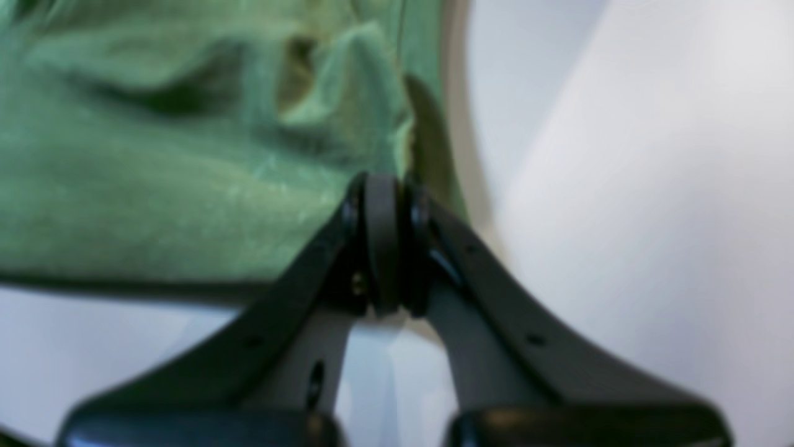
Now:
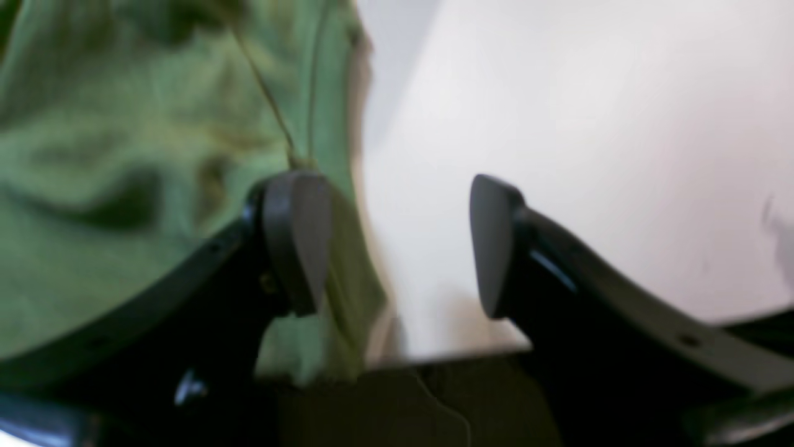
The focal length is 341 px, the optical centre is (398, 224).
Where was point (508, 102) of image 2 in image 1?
[652, 181]
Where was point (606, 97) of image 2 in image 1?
[780, 185]
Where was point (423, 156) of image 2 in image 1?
[539, 243]
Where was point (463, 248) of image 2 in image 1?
hidden
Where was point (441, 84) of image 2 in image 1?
[570, 153]
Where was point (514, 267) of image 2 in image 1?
on the gripper
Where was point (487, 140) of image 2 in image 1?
[621, 229]
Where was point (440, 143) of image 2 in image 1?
[561, 229]
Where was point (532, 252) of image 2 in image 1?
on the gripper
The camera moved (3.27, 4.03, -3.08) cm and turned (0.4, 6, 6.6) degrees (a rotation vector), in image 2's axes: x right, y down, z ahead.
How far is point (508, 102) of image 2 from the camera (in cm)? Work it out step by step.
Match in image 1: (652, 181)
Lens distortion: small
With the camera's turn undone = (652, 181) rotated by (-0.4, -6, -6.6) degrees = (594, 161)
Parallax in x = 594 − 508 = 86 px
Pixels from centre = 594 − 398 = 196 px
Depth = (focal length × move right − pixels from centre × move ahead) / parallax = (341 × 3.27 − 196 × (-3.08)) / 86 = (1115.07 − (-603.68)) / 86 = 1718.75 / 86 = 20.0 cm
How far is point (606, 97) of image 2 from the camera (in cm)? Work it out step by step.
Match in image 1: (780, 185)
Lens distortion: too large to triangulate
Depth ≈ 20.7 cm
